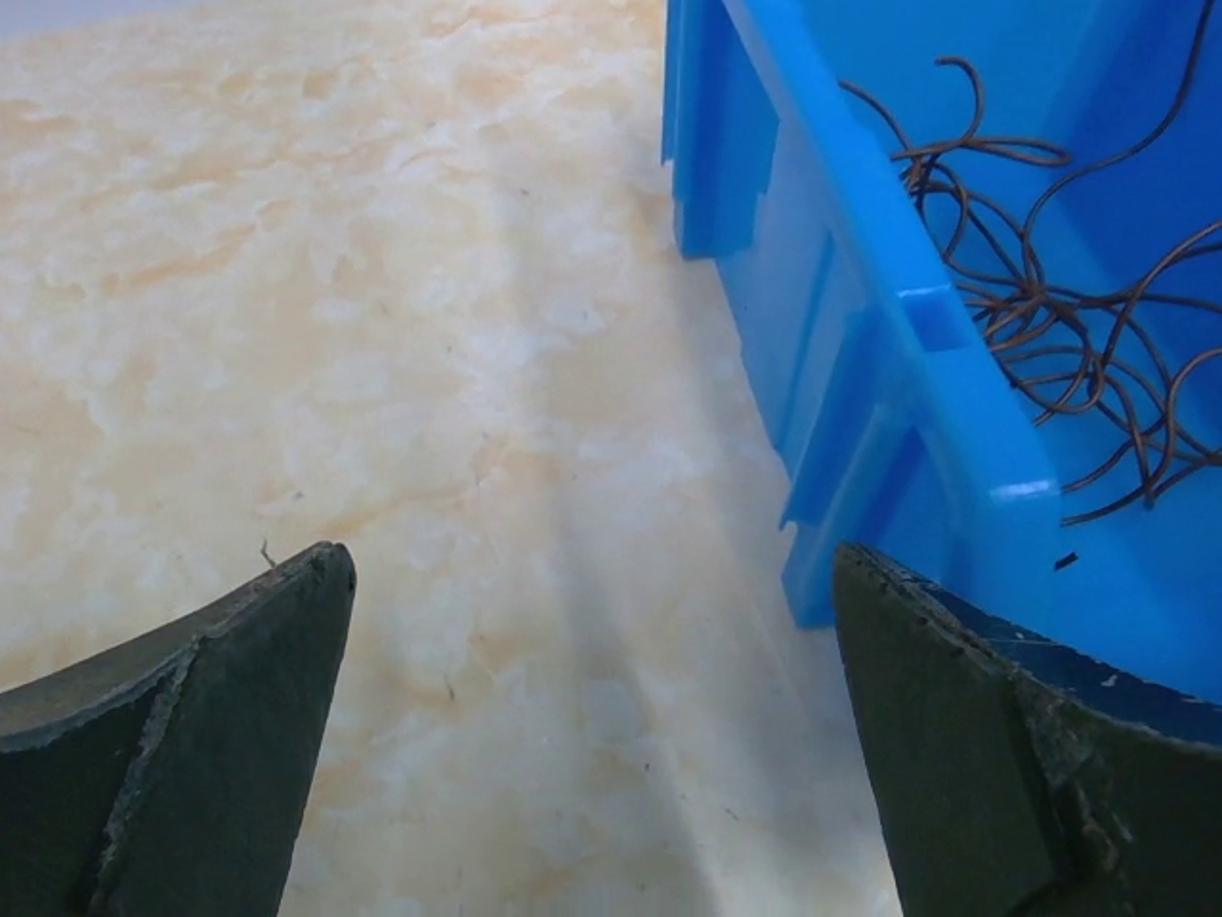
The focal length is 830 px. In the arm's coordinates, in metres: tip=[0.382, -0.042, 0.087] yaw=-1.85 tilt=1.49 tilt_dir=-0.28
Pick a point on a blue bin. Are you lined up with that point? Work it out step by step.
Blue bin: at (1213, 593)
Where the gripper would land if lowered vertically: (609, 701)
Gap right in the image ~ 0.158 m
Gap up in the image ~ 0.023 m
Image right, in the arm's axes = (cos(yaw), sin(yaw)) = (cos(-1.85), sin(-1.85)) = (-0.276, -0.961)
Image up, in the arm's axes = (-sin(yaw), cos(yaw)) = (0.961, -0.276)
Move = gap right * image right + gap up * image up = 0.158 * (-0.276, -0.961) + 0.023 * (0.961, -0.276) = (-0.022, -0.158) m
New position = tip + move = (0.382, -0.042) + (-0.022, -0.158) = (0.360, -0.200) m
Distance to move = sqrt((-0.022)**2 + (-0.158)**2) = 0.160 m
Lined up (within 0.02 m)? 0.160 >= 0.02, so no
